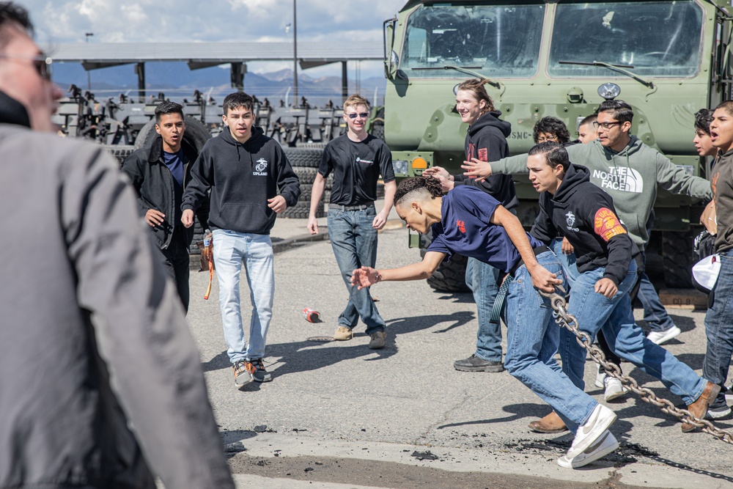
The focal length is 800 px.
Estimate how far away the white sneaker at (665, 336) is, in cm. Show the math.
Edge pixels: (648, 339), (680, 330)
Physical size across the view: about 26.3 cm
Size in the image = sqrt((680 - 648)^2 + (339 - 330)^2) = 33 px
Depth = focal length * physical size / size in the image = 800 * 26.3 / 33 = 637.6 cm
